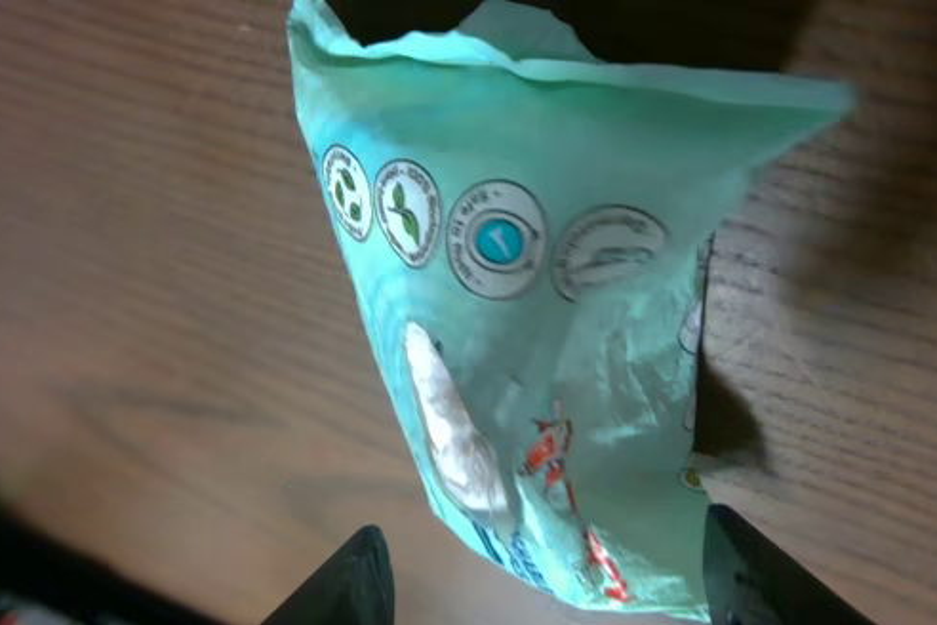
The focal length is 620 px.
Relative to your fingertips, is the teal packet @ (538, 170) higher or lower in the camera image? higher
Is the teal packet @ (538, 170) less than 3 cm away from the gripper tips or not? no
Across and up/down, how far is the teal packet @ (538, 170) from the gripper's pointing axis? right by 0.1 cm; up by 5.8 cm
